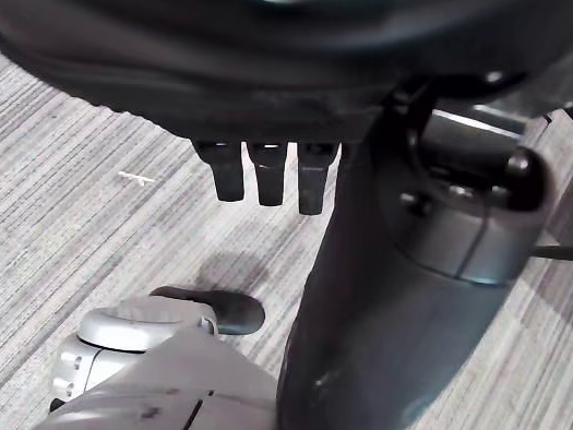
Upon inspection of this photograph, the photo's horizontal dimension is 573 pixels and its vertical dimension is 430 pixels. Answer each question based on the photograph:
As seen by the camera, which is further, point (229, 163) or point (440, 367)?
point (229, 163)

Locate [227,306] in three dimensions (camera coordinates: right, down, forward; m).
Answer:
(-0.098, 0.153, 0.554)

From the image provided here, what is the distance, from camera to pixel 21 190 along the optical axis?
51.2cm

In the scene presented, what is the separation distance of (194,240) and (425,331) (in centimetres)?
53.1

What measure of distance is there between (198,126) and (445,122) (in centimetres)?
4.7

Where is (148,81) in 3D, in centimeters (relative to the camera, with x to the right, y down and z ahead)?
(-2.2, -2.1, 5.4)

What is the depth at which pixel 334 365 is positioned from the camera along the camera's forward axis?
0.078 meters

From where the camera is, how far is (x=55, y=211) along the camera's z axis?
1.699 feet

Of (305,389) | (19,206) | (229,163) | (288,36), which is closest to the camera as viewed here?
(288,36)

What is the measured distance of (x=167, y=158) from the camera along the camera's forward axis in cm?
56.7

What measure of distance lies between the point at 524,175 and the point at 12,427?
668 millimetres

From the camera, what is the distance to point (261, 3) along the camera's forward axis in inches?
1.63

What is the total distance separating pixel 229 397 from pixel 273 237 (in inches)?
17.84

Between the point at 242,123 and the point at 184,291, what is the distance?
522 millimetres

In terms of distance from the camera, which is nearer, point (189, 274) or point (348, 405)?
point (348, 405)

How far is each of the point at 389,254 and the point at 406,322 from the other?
15 mm

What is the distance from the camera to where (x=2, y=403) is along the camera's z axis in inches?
18.72

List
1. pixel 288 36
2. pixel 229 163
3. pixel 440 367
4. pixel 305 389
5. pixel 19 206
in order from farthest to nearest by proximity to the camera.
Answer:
pixel 19 206 → pixel 229 163 → pixel 305 389 → pixel 440 367 → pixel 288 36

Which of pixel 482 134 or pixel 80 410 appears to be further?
pixel 80 410

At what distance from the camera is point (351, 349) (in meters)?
0.072

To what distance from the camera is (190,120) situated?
0.066 meters

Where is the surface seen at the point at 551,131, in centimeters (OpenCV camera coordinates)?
(67.7, -21.3, 79.1)

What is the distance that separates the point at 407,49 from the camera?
4.5 cm
